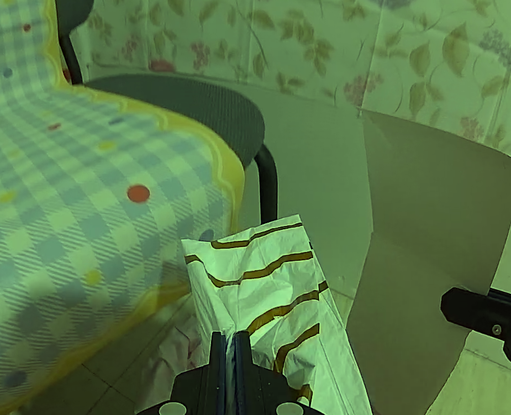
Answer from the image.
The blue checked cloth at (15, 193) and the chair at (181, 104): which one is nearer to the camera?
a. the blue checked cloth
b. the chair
a.
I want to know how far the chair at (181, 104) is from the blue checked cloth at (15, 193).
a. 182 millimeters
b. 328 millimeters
a.
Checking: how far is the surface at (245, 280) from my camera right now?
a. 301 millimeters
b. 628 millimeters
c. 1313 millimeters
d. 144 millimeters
d.
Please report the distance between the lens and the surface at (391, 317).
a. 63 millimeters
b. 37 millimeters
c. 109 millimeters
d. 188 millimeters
d.
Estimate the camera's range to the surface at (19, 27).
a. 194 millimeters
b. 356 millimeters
b.
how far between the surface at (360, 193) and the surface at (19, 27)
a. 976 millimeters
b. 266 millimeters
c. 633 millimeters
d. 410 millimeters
c.
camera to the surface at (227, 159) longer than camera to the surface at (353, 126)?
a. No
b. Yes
a.
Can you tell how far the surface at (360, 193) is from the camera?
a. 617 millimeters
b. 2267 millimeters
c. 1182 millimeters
a.
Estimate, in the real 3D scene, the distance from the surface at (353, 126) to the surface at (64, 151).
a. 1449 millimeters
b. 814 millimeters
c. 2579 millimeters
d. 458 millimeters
d.
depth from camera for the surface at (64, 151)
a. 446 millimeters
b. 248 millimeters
b.
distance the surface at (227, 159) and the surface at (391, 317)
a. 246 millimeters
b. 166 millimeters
b.
